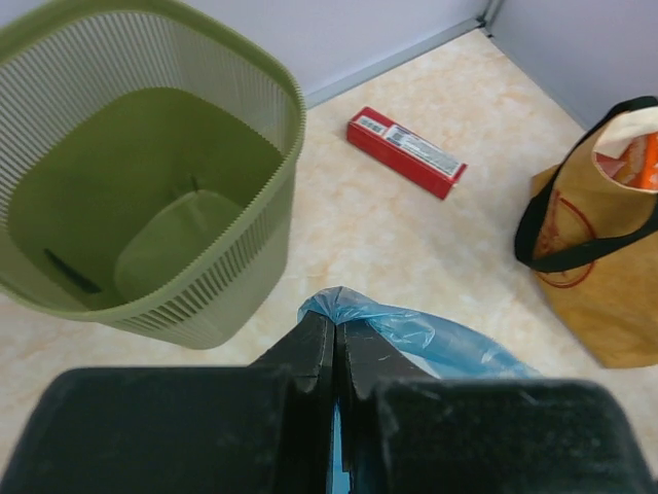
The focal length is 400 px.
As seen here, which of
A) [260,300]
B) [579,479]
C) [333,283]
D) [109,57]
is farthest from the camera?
[333,283]

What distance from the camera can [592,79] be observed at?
0.710m

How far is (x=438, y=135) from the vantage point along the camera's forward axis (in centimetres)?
67.3

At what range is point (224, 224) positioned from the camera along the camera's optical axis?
57.9cm

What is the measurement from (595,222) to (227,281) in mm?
384

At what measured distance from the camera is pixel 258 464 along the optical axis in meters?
0.032

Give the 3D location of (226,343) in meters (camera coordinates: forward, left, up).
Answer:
(0.521, 0.140, -0.124)

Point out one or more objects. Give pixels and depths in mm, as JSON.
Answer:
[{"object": "box", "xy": [404, 152], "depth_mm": 597}, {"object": "trash bin", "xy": [154, 185], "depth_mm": 531}]

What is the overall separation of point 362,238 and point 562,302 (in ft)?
0.929

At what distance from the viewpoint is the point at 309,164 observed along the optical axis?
63.3cm

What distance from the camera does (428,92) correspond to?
0.708 meters

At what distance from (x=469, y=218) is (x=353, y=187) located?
0.606ft

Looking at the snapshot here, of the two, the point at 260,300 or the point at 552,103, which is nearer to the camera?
the point at 260,300

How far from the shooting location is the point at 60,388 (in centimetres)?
3.4

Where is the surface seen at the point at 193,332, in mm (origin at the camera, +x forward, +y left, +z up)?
(386, 136, -82)

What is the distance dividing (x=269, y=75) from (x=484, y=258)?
415 millimetres

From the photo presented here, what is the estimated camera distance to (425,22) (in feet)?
2.373

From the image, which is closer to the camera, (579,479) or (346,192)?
(579,479)
